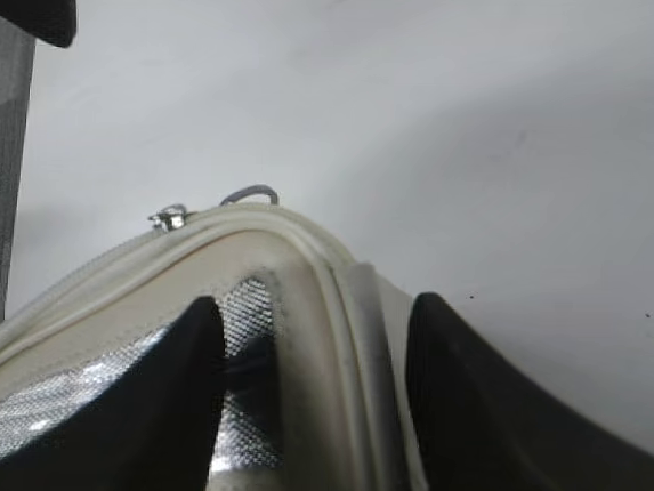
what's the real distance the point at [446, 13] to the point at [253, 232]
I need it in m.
Roughly 0.21 m in a straight line.

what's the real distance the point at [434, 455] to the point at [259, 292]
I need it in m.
Roughly 0.04 m in a straight line.

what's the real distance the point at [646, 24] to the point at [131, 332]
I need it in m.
Roughly 0.23 m in a straight line.

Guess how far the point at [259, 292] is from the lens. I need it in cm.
Around 11 cm.

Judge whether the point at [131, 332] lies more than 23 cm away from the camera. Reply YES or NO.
NO

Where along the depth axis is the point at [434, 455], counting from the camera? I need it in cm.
10 cm or so.

